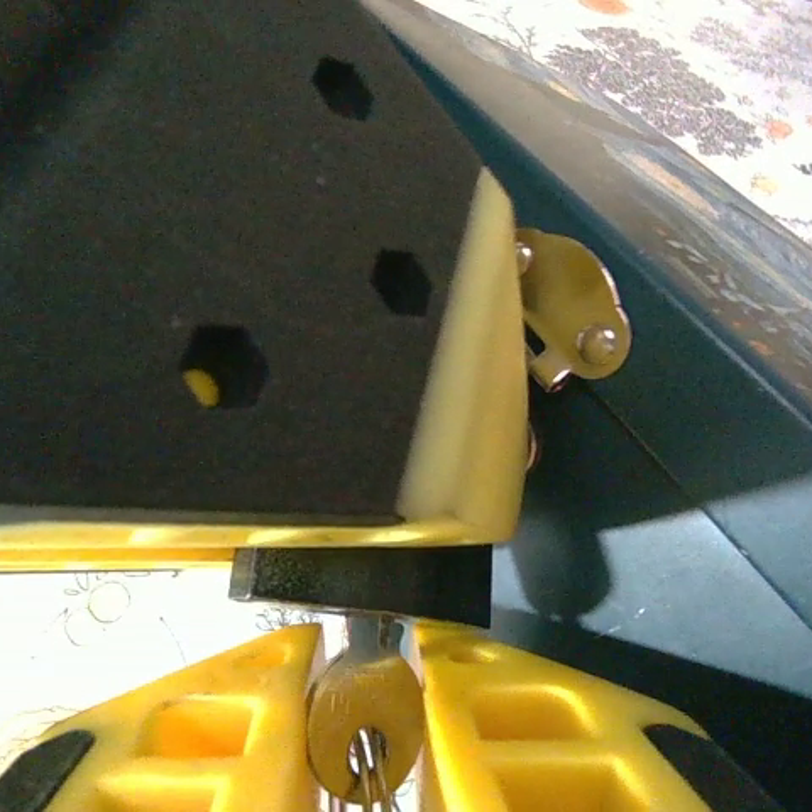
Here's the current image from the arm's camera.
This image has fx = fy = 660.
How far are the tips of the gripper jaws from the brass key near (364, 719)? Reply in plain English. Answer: 2.3 centimeters away.
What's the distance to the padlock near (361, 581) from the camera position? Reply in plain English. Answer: Looks like 7.1 centimeters.
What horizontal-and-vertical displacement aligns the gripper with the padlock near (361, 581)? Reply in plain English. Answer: 0.1 centimeters to the left and 2.5 centimeters up to line up with the padlock near (361, 581).
